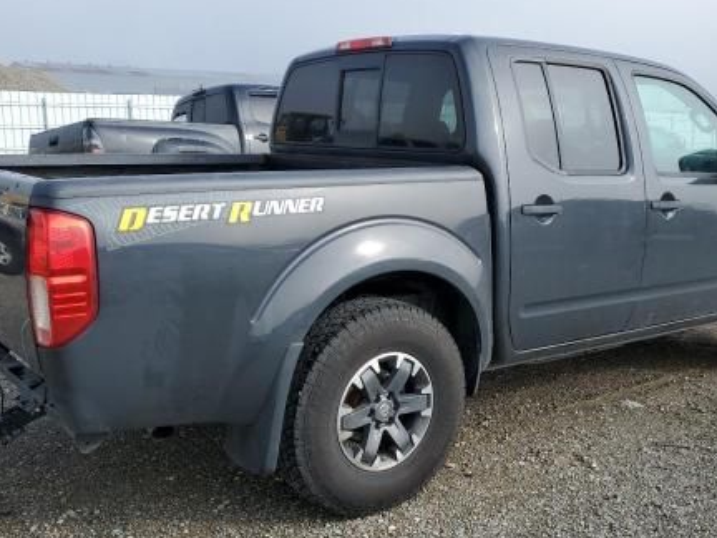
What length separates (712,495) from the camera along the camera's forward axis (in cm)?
361

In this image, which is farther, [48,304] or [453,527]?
[453,527]

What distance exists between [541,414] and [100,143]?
5.57 meters

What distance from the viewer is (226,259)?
302 cm

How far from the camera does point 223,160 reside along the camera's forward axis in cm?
498

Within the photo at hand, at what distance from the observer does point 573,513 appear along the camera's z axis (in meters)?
3.47

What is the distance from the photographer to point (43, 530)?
3.41 m

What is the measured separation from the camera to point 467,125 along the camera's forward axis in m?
3.78

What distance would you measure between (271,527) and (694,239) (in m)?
2.67

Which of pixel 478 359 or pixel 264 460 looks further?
pixel 478 359

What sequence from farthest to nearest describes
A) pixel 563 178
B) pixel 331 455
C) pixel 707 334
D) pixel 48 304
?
1. pixel 707 334
2. pixel 563 178
3. pixel 331 455
4. pixel 48 304

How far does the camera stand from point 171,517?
139 inches

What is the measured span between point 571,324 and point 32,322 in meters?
2.41

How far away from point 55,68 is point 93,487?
64089 millimetres

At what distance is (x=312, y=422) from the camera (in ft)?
10.7

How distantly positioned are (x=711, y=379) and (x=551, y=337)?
1.72 m

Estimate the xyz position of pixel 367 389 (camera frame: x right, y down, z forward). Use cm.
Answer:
(4, 47, 340)

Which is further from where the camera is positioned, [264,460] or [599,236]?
[599,236]

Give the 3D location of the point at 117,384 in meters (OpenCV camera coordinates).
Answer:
(-0.80, 0.39, 2.94)

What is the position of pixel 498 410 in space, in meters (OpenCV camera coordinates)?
(0.76, 0.77, 4.68)

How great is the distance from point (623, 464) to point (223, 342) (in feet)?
6.62

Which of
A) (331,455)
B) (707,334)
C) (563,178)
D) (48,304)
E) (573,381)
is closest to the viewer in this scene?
(48,304)

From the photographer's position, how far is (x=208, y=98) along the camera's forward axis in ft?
33.8
